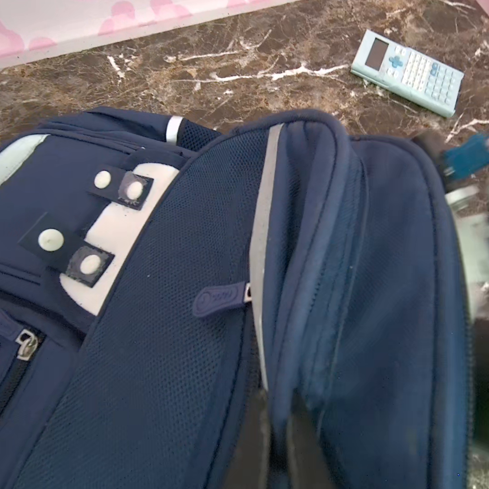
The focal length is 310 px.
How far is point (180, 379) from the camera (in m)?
0.13
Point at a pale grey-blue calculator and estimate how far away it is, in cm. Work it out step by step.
Pixel: (388, 63)
Endpoints: (358, 49), (457, 96)
Size in pixels = sqrt((457 - 358)^2 + (96 - 49)^2) = 110 px
Actual size ≈ 16.1 cm
Distance from the camera = focal length * actual size / size in pixels = 310 * 16.1 / 110 = 45.4 cm
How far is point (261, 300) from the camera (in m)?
0.10
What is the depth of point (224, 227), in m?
0.16
